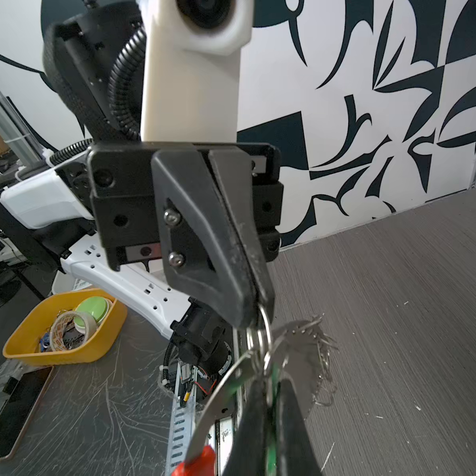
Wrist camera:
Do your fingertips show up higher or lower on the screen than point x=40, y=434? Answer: The fingertips are higher in the image.
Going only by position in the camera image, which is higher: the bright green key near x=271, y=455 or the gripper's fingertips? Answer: The gripper's fingertips are higher in the camera image.
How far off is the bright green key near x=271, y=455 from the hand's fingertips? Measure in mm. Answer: The fingertips are 29 millimeters from the bright green key near x=271, y=455.
